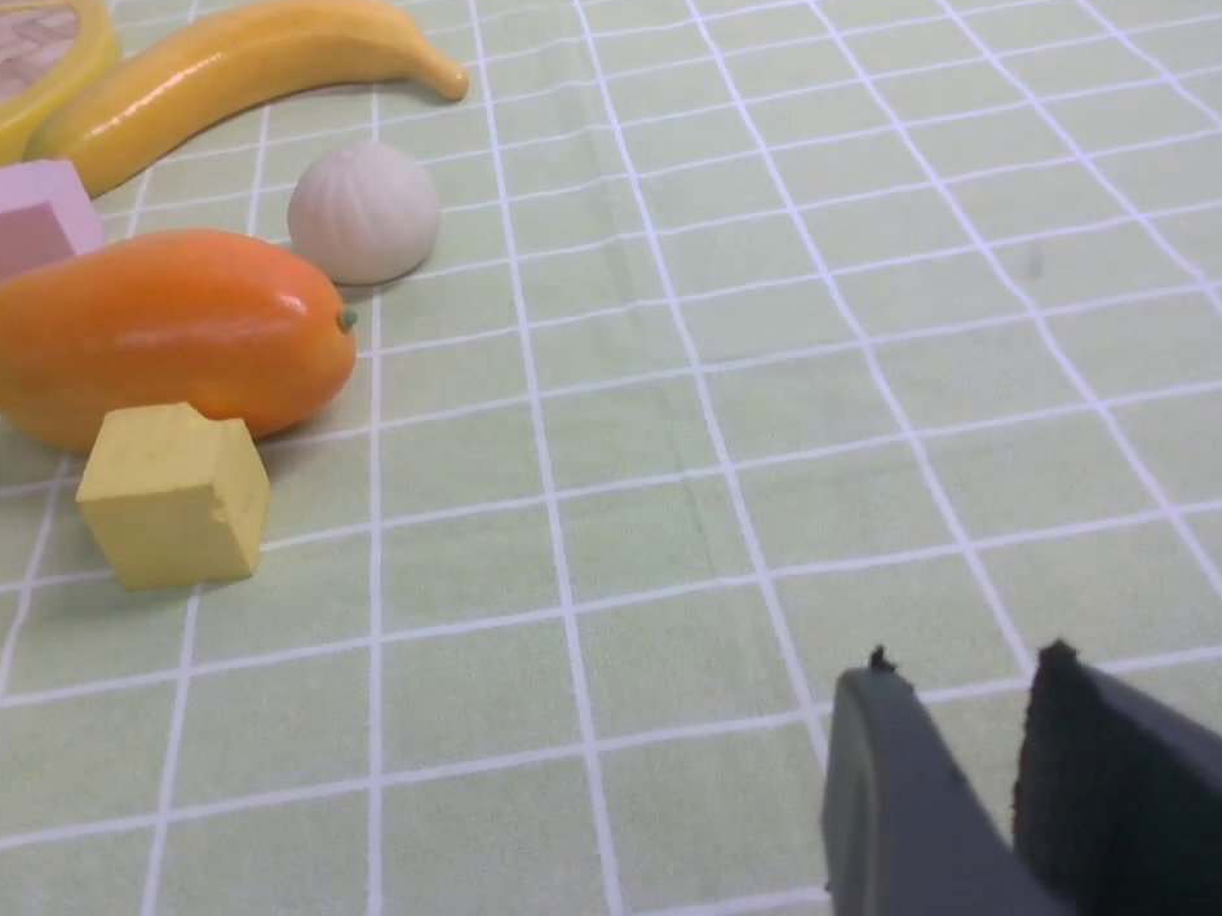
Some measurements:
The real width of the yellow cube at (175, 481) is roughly 52 mm.
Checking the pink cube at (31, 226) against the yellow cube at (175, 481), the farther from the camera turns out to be the pink cube.
